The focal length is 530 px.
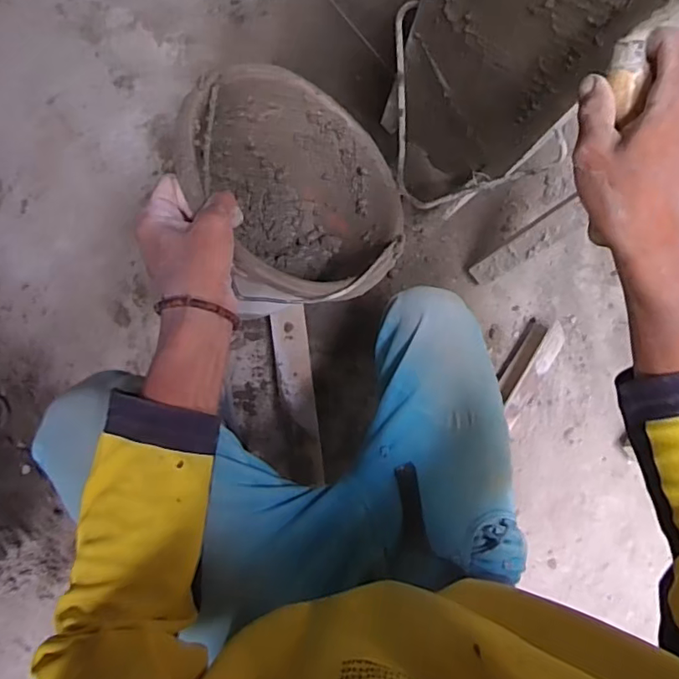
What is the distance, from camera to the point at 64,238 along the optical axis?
0.849 meters

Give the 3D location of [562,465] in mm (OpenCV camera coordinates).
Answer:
(374, 211, 896)

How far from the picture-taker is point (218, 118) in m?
0.497

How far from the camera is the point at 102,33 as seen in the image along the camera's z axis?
86.5 centimetres

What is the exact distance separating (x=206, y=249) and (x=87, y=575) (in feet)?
0.763

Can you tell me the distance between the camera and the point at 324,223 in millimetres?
603

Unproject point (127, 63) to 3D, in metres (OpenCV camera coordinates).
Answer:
(-0.346, -0.452, 0.867)

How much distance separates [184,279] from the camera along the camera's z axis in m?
0.362

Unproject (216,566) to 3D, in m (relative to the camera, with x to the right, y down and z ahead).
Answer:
(-0.104, 0.192, 0.451)

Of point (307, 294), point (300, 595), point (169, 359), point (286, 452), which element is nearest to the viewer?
point (169, 359)

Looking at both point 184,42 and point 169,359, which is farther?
point 184,42

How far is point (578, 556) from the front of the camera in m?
0.895

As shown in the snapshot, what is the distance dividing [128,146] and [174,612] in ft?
2.461

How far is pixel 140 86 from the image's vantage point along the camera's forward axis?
2.859 ft

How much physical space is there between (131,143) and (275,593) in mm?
732

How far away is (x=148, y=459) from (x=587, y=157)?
0.341 meters

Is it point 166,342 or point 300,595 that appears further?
point 300,595

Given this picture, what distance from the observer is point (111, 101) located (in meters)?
0.864

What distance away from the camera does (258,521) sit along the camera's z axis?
1.572ft

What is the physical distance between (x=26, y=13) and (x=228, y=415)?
2.363ft

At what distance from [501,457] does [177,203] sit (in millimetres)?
457

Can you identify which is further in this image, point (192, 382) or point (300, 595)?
point (300, 595)

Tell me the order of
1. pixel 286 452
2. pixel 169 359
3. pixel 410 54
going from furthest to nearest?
pixel 286 452 → pixel 410 54 → pixel 169 359
